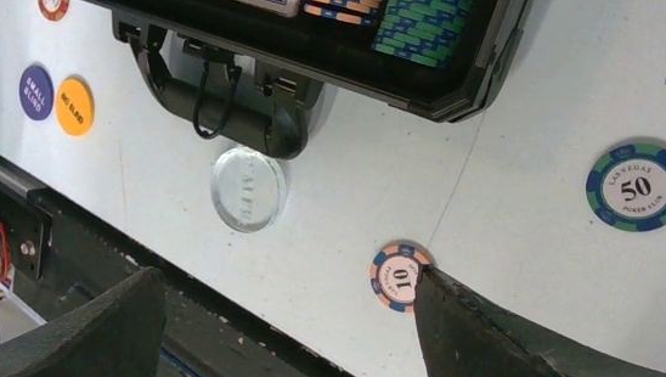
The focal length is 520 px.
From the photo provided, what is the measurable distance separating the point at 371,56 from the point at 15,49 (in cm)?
37.5

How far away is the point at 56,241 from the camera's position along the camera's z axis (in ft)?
1.511

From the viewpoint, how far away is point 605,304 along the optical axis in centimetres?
25.9

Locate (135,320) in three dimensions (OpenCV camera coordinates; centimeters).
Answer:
(-4.5, 3.0, 11.3)

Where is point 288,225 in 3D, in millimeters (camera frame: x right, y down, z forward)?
(-30, 25, 341)

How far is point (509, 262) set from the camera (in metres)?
0.278

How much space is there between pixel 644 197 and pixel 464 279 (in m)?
0.093

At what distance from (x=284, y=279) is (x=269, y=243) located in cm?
2.6

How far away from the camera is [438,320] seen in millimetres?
125

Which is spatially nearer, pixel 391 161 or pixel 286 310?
pixel 391 161

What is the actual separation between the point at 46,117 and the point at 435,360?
17.35 inches

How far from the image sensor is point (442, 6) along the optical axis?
0.235 meters

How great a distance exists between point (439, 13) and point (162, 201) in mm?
252

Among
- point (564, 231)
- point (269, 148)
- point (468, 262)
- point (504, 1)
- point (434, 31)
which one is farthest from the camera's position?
point (269, 148)

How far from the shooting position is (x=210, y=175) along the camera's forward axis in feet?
1.175

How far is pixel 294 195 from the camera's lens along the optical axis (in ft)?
1.103

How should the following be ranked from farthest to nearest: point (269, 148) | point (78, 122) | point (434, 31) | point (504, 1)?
point (78, 122)
point (269, 148)
point (434, 31)
point (504, 1)

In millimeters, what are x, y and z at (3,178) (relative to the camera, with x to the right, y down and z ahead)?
(-327, -11, 492)

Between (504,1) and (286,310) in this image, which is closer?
(504,1)

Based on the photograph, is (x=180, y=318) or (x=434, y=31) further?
(x=180, y=318)

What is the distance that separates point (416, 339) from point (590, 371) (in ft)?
0.794

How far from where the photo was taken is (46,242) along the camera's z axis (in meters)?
0.465

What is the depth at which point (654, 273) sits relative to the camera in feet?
0.813
